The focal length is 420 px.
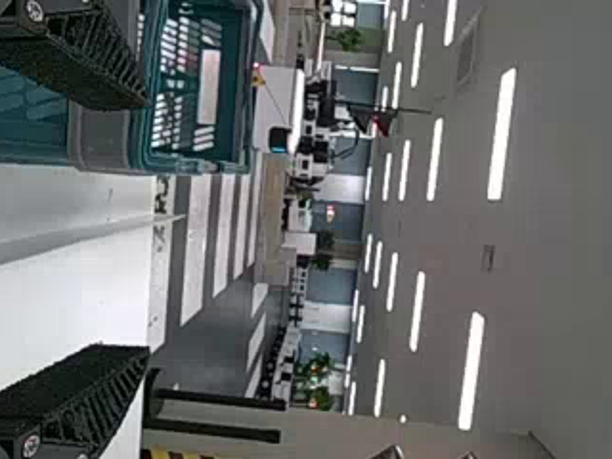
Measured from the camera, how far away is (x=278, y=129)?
3640mm

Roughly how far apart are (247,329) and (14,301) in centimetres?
652.7

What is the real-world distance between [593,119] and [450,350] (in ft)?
10.249

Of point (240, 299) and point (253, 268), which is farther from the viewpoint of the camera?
point (253, 268)

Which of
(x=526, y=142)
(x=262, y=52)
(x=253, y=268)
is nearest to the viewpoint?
(x=526, y=142)

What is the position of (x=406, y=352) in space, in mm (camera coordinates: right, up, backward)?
(1695, -2089, -7021)

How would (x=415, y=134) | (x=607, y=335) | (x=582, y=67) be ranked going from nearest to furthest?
(x=607, y=335), (x=582, y=67), (x=415, y=134)

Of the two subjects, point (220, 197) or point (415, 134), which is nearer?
point (220, 197)

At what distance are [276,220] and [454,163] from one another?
3441 mm

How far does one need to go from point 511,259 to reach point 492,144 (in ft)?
4.431

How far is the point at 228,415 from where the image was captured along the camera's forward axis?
295.3 cm

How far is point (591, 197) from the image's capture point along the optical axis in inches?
103.01

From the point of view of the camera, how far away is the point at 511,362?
342.8cm

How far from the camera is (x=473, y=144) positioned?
16.034 feet

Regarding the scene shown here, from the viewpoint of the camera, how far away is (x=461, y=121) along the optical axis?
5406 mm

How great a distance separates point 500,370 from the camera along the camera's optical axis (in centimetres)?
361.4

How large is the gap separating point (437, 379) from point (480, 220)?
220.2 centimetres

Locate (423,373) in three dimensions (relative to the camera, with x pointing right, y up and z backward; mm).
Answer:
(1672, -2059, -5905)

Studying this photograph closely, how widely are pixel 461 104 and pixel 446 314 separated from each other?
276.6 centimetres

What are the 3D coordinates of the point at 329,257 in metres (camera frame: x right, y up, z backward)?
(0.695, -0.811, -12.176)

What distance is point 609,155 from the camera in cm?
249.6

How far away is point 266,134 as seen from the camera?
12.052ft
